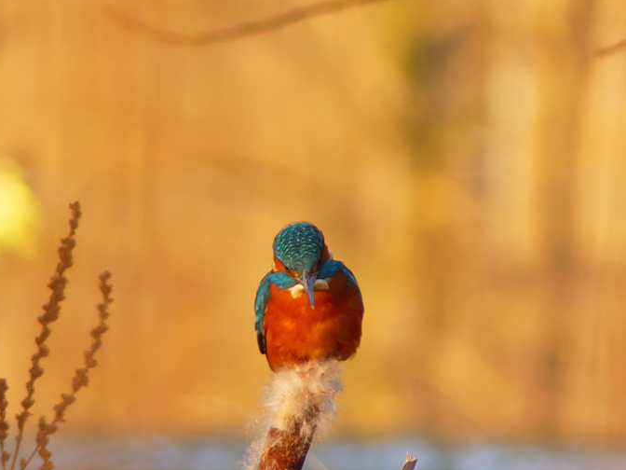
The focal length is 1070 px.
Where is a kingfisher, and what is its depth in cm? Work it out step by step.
Pixel: (307, 302)
Opposite edges: (303, 222), (310, 360)
Size in pixels = √((310 - 303)² + (360 - 222)²) = 138 px
Real size ≈ 8.3 cm
Distance = focal length · real size / size in pixels = 1070 · 8.3 / 138 = 64.4 cm
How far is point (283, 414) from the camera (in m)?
0.629
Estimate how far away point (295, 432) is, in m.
0.631
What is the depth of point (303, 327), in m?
0.639
